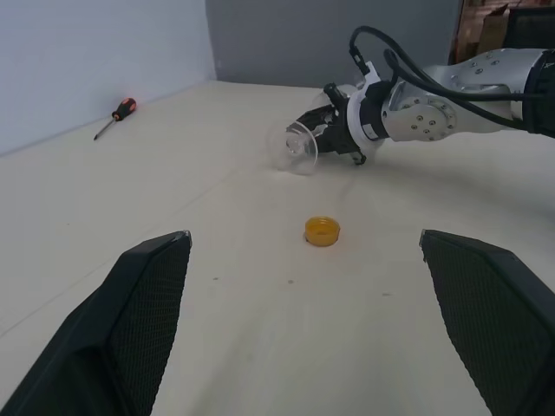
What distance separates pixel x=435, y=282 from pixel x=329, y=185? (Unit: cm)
30 cm
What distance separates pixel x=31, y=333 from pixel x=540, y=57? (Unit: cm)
44 cm
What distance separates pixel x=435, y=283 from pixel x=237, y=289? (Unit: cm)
19 cm
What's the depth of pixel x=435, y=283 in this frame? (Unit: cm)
10 cm
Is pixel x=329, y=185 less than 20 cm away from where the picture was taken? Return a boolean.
false
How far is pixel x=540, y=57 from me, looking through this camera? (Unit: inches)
10 in
